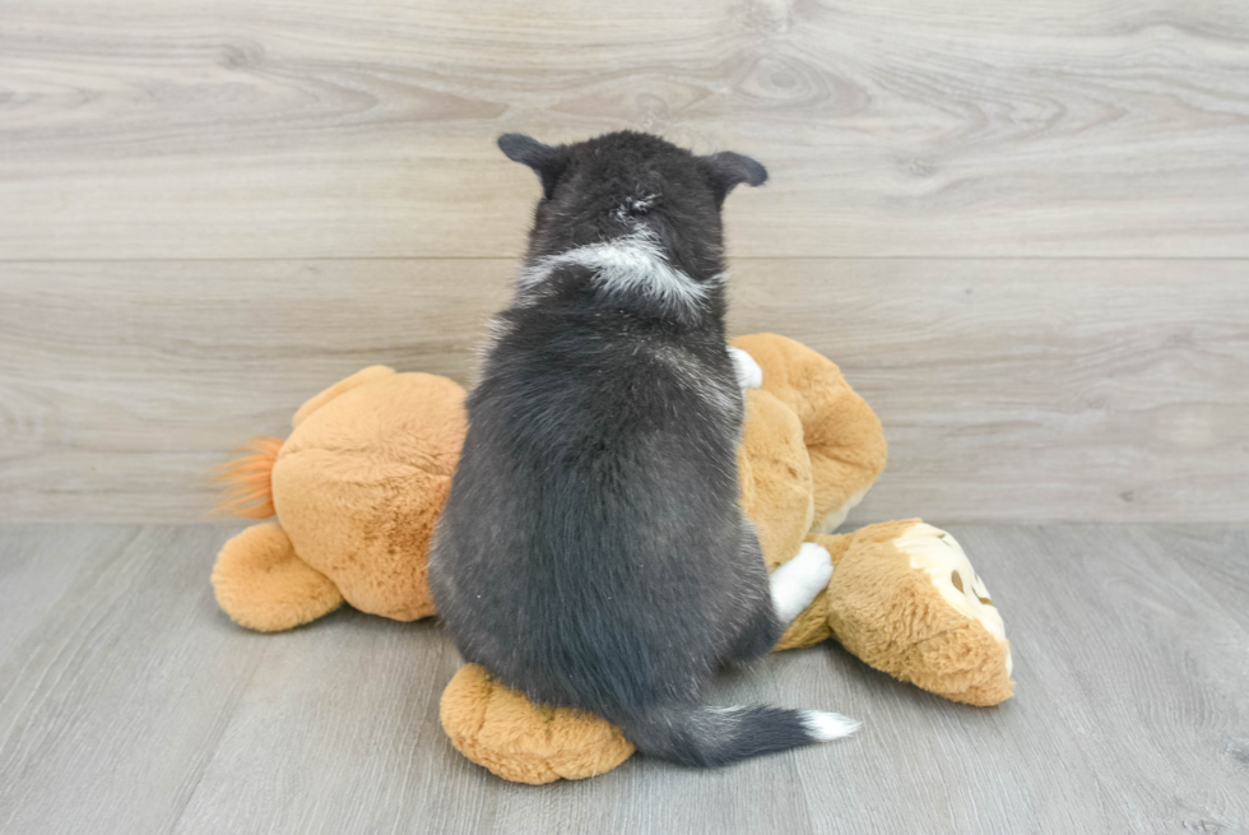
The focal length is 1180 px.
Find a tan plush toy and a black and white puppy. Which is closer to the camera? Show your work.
Tan plush toy: at (786, 493), depth ≈ 59.8 cm
Black and white puppy: at (618, 463), depth ≈ 50.6 cm
Compare the depths: 50.6 < 59.8
Answer: black and white puppy
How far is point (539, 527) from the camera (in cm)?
50.6
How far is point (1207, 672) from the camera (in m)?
0.610
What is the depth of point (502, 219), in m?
0.678
